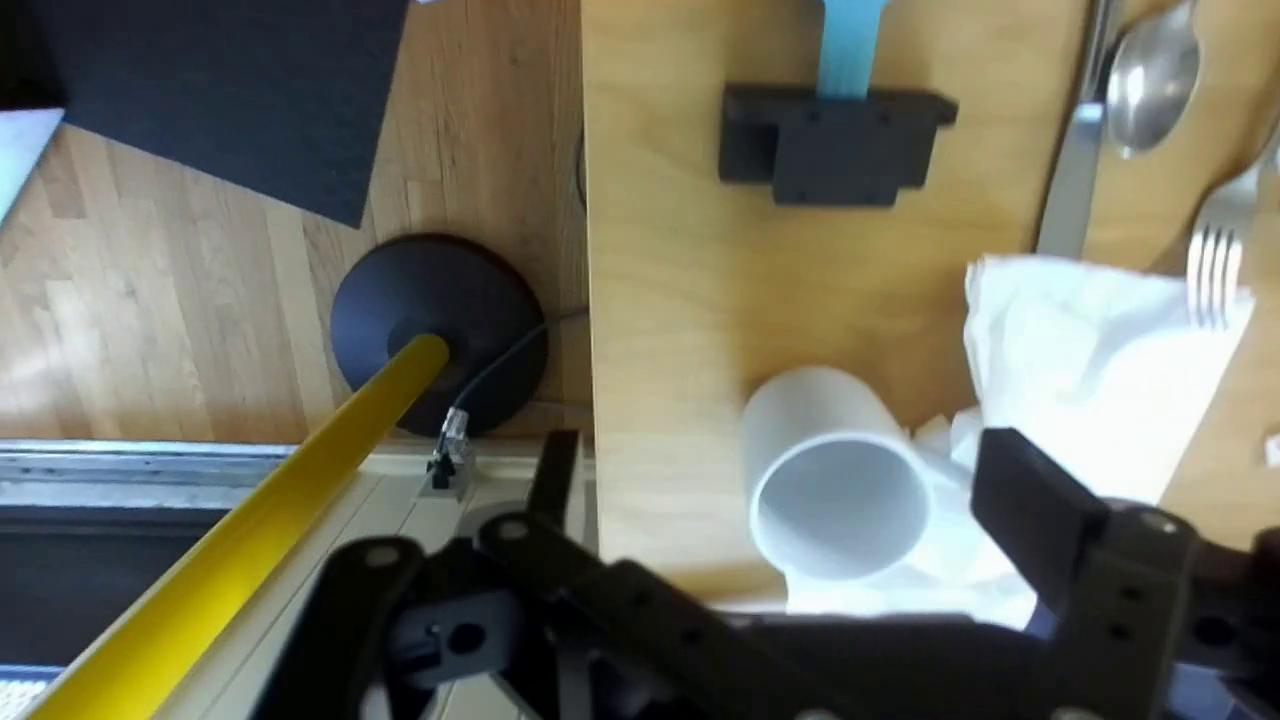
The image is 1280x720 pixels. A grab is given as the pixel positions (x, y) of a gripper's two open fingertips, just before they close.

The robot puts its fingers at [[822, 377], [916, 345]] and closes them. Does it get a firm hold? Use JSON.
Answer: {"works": false, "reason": "finger_hits_object"}

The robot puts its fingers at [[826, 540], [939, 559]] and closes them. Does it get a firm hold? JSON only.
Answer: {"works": false, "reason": "finger_hits_object"}

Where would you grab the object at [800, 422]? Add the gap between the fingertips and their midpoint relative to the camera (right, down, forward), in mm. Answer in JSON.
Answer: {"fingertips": [[735, 441], [926, 437]], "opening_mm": 90, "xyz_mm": [89, 36, 350]}

